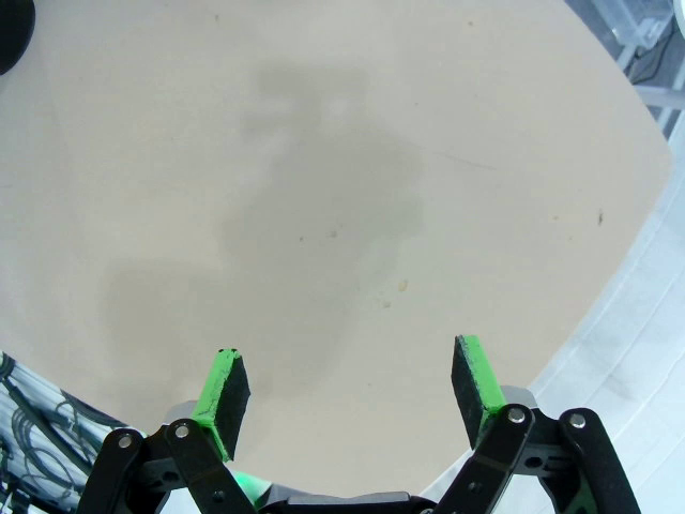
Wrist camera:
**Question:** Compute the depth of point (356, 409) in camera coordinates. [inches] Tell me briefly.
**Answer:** Its depth is about 15 inches.

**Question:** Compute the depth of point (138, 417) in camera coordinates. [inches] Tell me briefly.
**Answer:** Its depth is about 14 inches.

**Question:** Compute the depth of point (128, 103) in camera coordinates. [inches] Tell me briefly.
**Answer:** Its depth is about 10 inches.

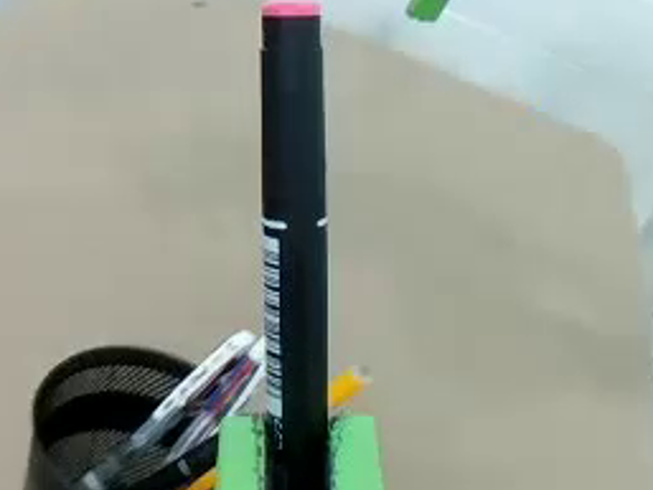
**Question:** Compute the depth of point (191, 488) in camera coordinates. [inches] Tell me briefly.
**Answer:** Its depth is about 14 inches.

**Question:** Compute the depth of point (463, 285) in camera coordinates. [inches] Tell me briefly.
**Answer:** Its depth is about 26 inches.

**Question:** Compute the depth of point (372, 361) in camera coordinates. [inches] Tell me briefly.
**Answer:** Its depth is about 22 inches.

